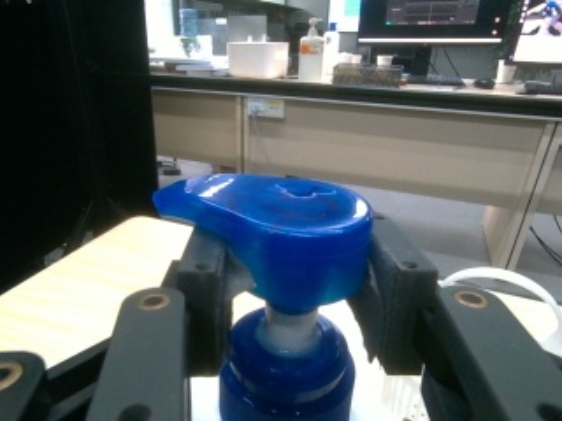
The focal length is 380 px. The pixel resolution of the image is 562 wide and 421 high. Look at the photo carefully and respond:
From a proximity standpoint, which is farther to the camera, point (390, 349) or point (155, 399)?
point (390, 349)

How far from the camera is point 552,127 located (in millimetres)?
1358

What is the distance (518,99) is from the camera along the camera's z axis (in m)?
0.975

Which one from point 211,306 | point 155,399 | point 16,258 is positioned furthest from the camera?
point 16,258

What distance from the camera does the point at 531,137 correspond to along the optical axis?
4.577 ft

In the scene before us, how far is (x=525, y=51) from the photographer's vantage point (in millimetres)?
1543

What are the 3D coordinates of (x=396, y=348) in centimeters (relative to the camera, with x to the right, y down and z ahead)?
(2.4, 2.9, 8.1)

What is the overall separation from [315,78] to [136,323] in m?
1.601

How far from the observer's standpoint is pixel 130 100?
132.7cm

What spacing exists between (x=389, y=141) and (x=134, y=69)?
995mm

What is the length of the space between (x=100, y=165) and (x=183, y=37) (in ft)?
2.834

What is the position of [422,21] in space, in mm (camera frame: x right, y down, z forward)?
(605, -812, 1673)

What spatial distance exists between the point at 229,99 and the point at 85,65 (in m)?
0.623

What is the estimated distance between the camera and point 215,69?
1.749 meters

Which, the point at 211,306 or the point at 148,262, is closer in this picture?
the point at 211,306

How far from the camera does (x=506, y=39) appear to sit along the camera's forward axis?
160.3cm

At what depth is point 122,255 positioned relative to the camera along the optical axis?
55.8cm
